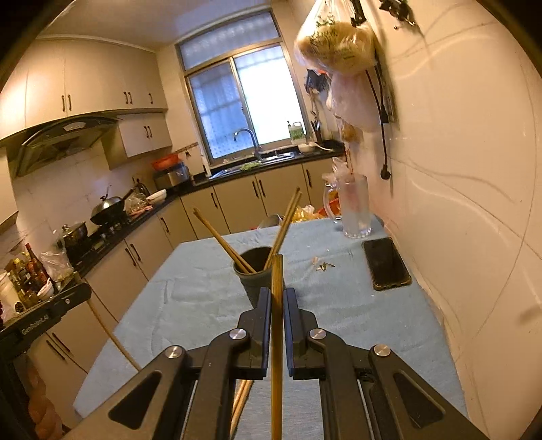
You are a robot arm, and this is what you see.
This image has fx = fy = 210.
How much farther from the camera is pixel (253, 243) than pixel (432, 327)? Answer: 0.381 m
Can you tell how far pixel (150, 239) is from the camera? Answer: 1.289 m
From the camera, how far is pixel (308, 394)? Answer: 0.217 m
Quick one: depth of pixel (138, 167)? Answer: 1.751 m
